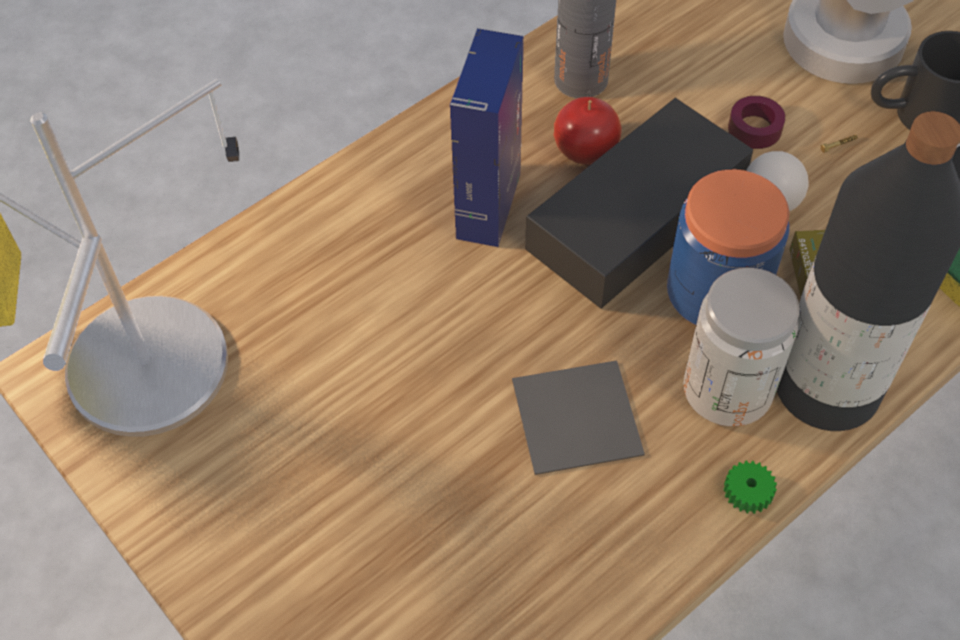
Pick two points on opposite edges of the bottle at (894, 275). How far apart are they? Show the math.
True size ≈ 8.5 cm
Edges: (818, 249), (937, 291)
Size in the image = √((937 − 818)² + (291 − 249)²) = 126 px
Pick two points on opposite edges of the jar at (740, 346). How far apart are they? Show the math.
True size ≈ 7.1 cm
Edges: (695, 331), (785, 361)
Size in the image = √((785 − 695)² + (361 − 331)²) = 95 px
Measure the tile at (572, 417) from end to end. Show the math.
True size ≈ 9.0 cm
Edges: (523, 426), (630, 407)
Size in the image = √((630 − 523)² + (426 − 407)²) = 109 px
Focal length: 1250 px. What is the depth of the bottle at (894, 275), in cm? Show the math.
Distance from the camera = focal length × true size ÷ size in the image = 1250 × 8.5 ÷ 126 = 84.3 cm
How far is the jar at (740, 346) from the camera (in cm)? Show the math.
Distance from the camera = focal length × true size ÷ size in the image = 1250 × 7.1 ÷ 95 = 93.4 cm
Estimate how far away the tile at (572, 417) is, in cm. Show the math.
Distance from the camera = focal length × true size ÷ size in the image = 1250 × 9.0 ÷ 109 = 103.2 cm
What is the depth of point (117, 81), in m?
2.279
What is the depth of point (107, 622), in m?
1.710
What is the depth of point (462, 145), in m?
1.021
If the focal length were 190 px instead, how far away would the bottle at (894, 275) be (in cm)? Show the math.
Distance from the camera = focal length × true size ÷ size in the image = 190 × 8.5 ÷ 126 = 12.8 cm
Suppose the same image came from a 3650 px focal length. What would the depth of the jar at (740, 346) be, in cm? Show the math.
Distance from the camera = focal length × true size ÷ size in the image = 3650 × 7.1 ÷ 95 = 272.8 cm
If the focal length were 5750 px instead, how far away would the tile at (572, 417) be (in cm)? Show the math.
Distance from the camera = focal length × true size ÷ size in the image = 5750 × 9.0 ÷ 109 = 474.8 cm
